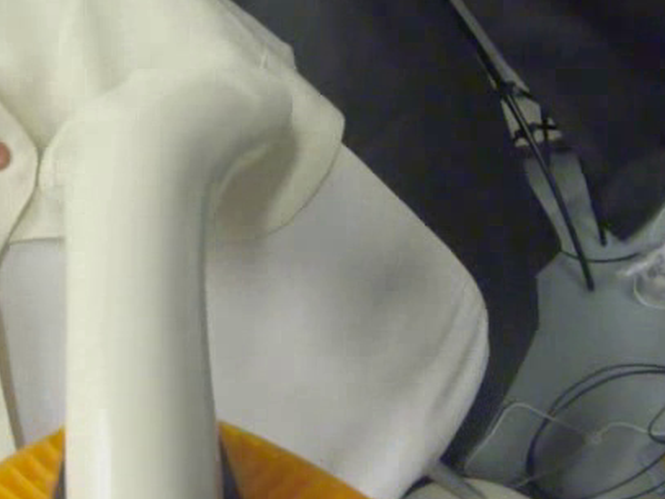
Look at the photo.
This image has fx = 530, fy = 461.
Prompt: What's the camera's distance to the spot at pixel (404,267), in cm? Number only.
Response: 23.9

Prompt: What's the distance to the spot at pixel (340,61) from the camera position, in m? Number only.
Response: 0.623

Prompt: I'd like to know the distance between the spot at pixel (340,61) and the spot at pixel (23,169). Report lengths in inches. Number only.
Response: 20.2

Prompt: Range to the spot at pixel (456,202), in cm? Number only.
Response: 75.8

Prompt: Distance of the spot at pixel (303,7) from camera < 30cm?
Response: No.

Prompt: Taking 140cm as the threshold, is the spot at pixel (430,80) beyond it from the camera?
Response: No.

